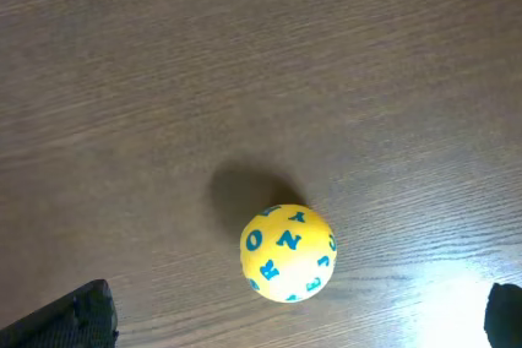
Prompt: What width must the gripper clear to close on the yellow ball?
Response: It measures about 62 millimeters.

